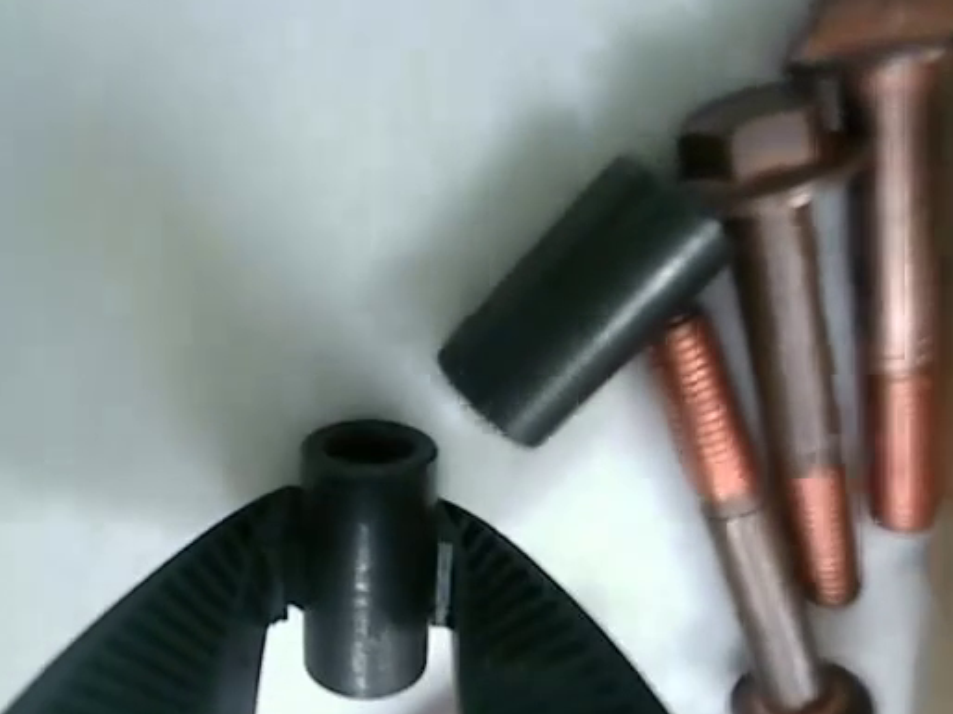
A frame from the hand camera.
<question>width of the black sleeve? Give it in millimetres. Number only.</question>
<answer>20</answer>
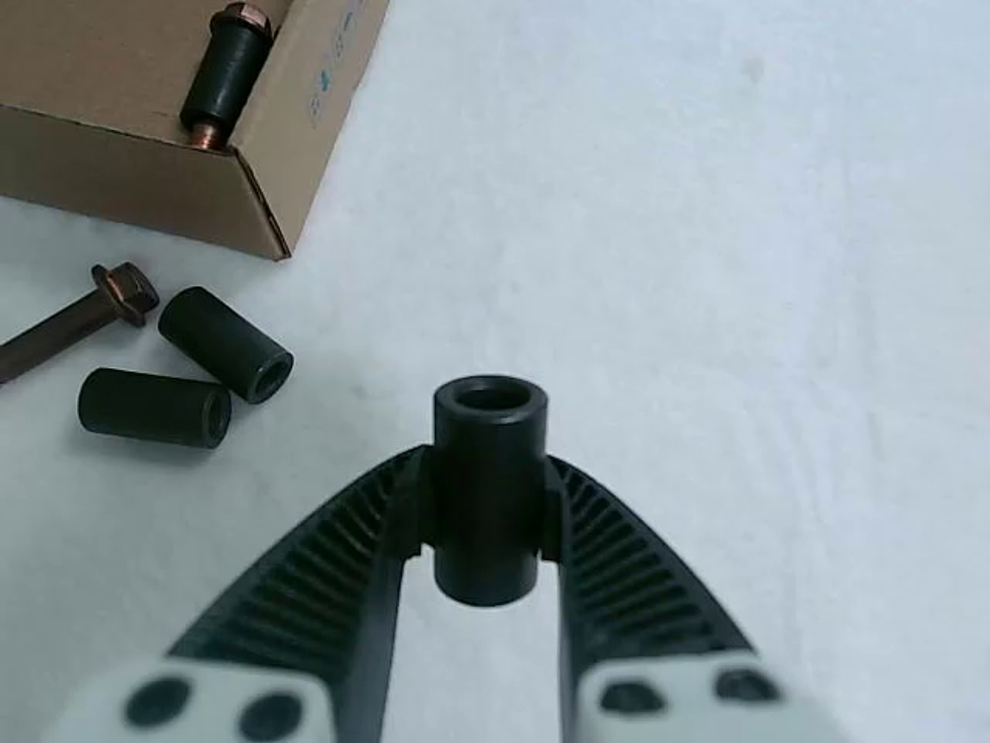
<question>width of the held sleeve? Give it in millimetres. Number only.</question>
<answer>20</answer>
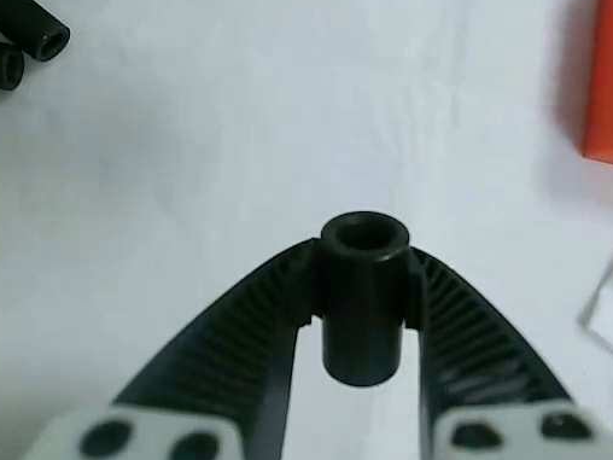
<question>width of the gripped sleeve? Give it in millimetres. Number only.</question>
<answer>22</answer>
